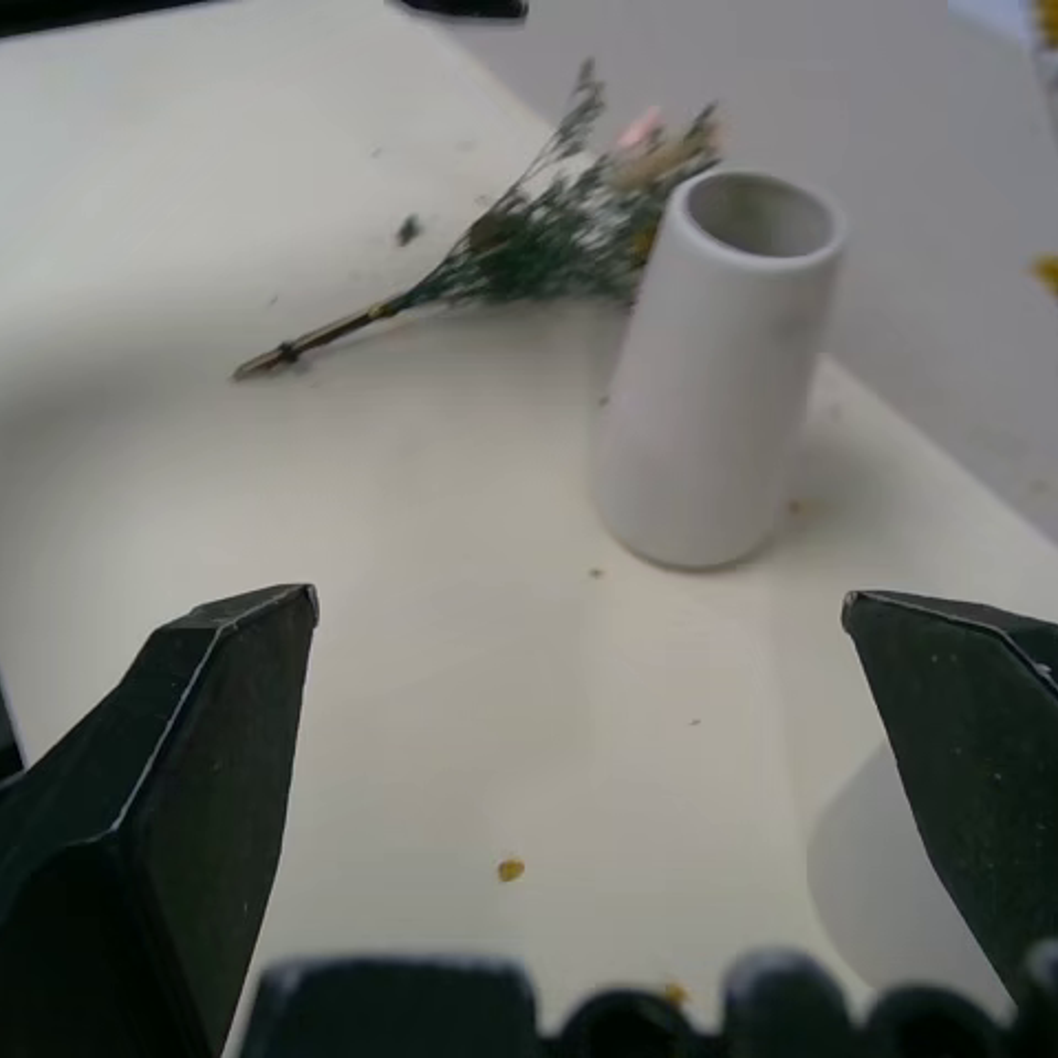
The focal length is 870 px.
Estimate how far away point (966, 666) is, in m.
0.08
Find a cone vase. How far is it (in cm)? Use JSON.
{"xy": [717, 366], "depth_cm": 29.9}
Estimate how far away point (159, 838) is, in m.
0.06
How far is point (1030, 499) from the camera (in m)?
0.40
